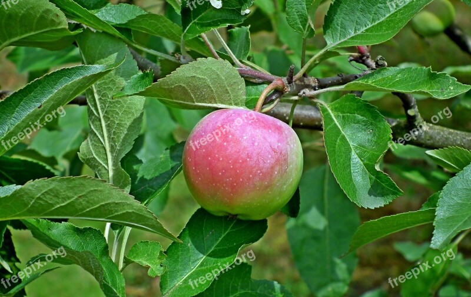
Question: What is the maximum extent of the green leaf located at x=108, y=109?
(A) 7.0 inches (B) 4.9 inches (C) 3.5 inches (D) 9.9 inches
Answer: (C) 3.5 inches

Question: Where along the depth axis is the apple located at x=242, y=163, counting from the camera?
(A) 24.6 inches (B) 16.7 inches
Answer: (B) 16.7 inches

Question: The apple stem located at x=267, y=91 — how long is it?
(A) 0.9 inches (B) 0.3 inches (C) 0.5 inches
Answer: (A) 0.9 inches

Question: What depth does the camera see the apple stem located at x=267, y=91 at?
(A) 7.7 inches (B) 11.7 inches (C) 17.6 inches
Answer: (C) 17.6 inches

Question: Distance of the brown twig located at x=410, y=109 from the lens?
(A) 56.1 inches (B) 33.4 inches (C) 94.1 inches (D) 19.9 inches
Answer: (D) 19.9 inches

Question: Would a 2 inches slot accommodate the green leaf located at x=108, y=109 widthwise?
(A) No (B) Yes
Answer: (B) Yes

